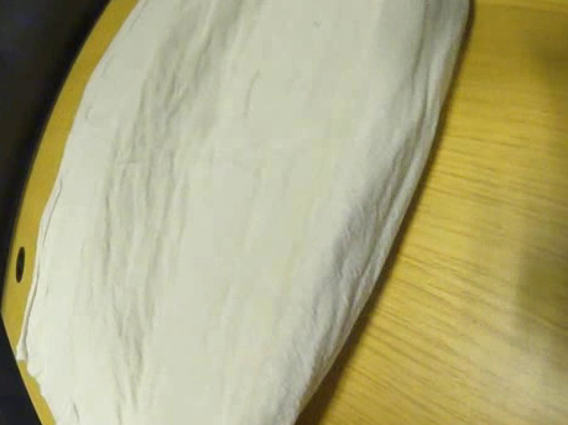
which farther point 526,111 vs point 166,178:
point 166,178
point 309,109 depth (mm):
150
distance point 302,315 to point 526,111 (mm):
101
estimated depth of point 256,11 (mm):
191
